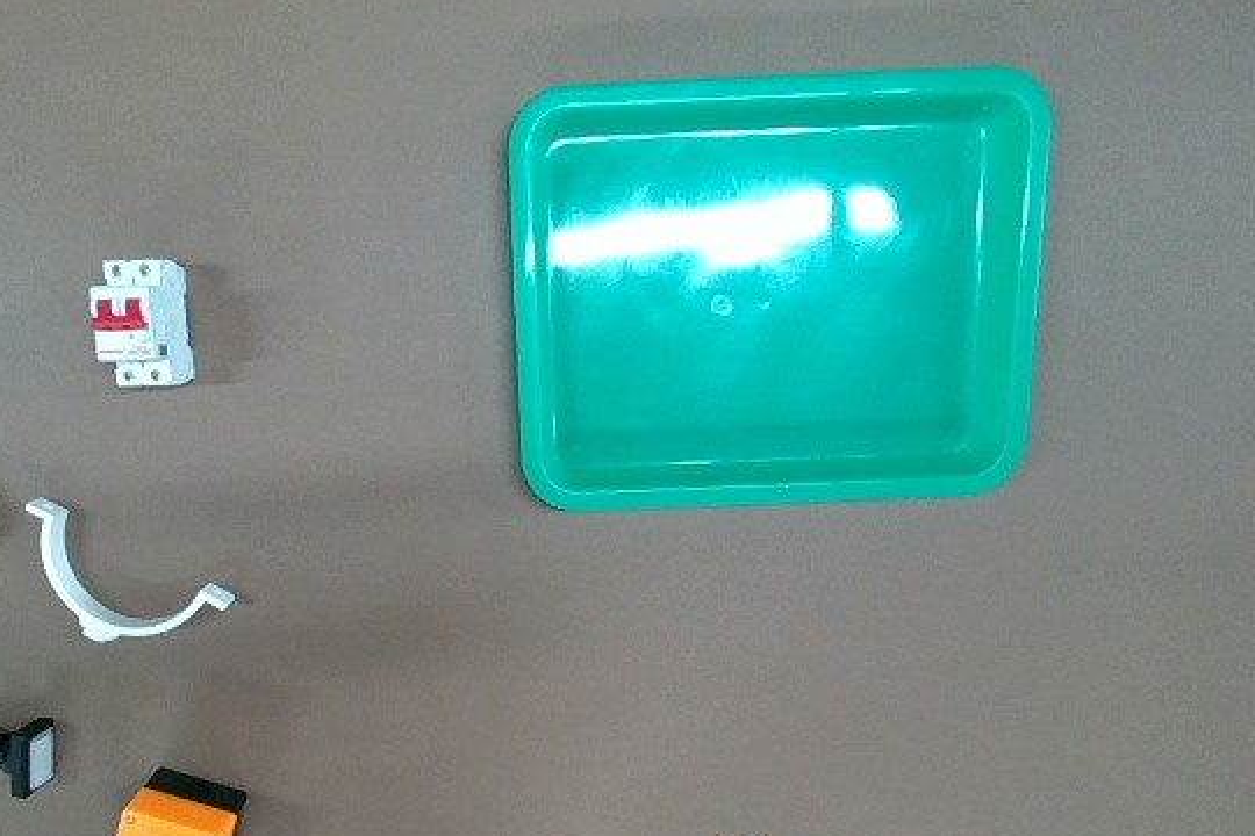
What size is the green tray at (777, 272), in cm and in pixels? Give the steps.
True size ≈ 33.2 cm
Edges: (514, 300), (1037, 279)
Size in the image = sqrt((1037 - 514)^2 + (300 - 279)^2) = 523 px
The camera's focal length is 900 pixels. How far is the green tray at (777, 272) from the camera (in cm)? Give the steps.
Depth = focal length * true size / size in the image = 900 * 33.2 / 523 = 57.1 cm
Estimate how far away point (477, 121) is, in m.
0.572
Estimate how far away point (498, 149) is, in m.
0.575
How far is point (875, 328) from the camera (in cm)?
59.8
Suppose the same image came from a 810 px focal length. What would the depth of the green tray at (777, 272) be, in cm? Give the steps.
Depth = focal length * true size / size in the image = 810 * 33.2 / 523 = 51.4 cm
